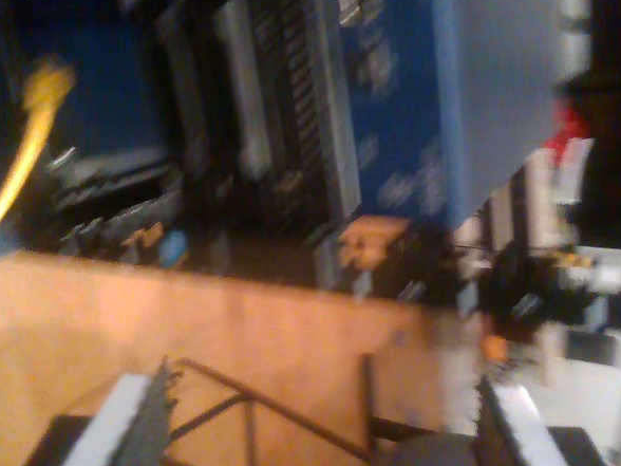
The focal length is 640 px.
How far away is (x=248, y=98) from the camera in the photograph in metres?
0.279

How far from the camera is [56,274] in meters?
0.414

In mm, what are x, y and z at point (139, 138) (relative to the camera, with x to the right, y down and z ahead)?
(-93, -52, 357)

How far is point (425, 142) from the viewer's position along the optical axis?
249 millimetres

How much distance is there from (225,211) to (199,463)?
0.413 metres

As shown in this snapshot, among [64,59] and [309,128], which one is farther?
[64,59]

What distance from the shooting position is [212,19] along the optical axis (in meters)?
0.272

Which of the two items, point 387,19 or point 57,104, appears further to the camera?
point 57,104

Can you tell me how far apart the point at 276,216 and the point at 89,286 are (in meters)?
0.209

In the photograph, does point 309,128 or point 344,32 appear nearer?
point 344,32

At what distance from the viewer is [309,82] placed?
0.841 feet

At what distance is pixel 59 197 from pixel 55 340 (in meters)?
0.118

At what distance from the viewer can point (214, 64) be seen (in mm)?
281

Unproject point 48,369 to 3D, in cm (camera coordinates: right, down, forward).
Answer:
(-16.9, 8.8, 42.2)

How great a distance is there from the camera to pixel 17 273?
15.31 inches

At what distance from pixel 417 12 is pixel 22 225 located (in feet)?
0.756

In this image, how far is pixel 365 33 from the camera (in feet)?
0.794
